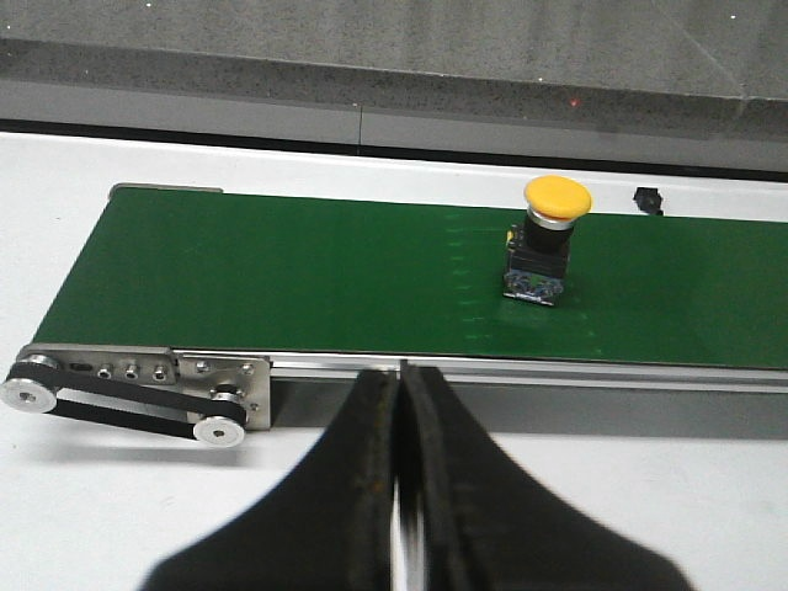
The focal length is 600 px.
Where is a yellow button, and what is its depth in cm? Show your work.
Position in the image: (557, 196)
Opposite edges: (525, 190), (591, 203)
Size in pixels = √((591 - 525)² + (203 - 190)²) = 67 px
Physical size ≈ 3.7 cm
Distance from the camera = focal length · physical size / size in pixels = 600 · 3.7 / 67 = 33.1 cm
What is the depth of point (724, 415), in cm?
41.8
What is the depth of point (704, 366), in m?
0.358
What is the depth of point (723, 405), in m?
0.425
